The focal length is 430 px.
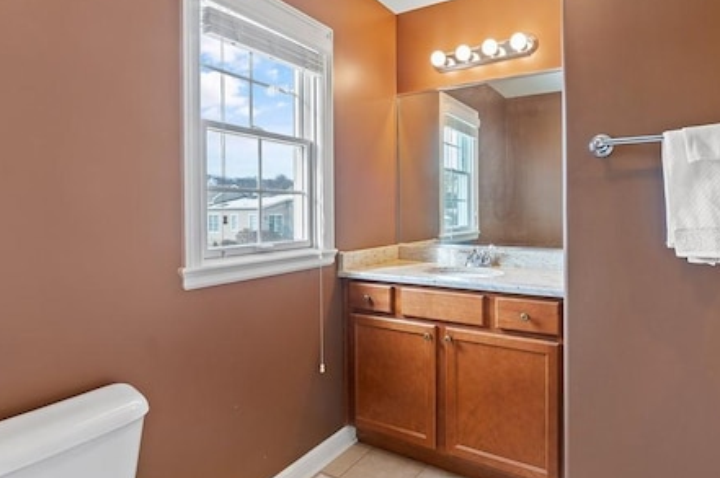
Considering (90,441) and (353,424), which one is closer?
(90,441)

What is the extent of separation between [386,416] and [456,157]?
1453 millimetres

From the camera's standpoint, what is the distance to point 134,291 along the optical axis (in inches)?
57.5

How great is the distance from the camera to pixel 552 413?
5.42 ft

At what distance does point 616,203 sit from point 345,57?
1551 millimetres

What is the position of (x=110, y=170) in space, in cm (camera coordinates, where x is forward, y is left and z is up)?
(138, 73, 21)

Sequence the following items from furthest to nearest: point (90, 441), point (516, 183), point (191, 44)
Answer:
point (516, 183)
point (191, 44)
point (90, 441)

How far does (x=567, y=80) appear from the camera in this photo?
4.34 feet

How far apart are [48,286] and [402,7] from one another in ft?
7.38

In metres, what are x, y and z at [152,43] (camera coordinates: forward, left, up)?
(1.47, 0.66, 0.64)

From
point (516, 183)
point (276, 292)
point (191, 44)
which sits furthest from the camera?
point (516, 183)

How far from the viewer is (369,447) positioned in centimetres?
229

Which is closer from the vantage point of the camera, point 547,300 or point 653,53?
point 653,53

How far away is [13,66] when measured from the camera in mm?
1187

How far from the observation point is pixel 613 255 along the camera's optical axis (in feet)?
4.20

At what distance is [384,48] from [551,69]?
3.21ft

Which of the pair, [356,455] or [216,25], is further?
[356,455]

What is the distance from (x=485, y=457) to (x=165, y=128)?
179 cm

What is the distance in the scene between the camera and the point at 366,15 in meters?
2.39

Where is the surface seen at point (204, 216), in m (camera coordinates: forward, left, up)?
(1.64, 0.54, 0.09)

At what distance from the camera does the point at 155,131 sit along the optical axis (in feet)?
4.88

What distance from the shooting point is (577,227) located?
1338 millimetres

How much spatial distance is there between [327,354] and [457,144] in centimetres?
137
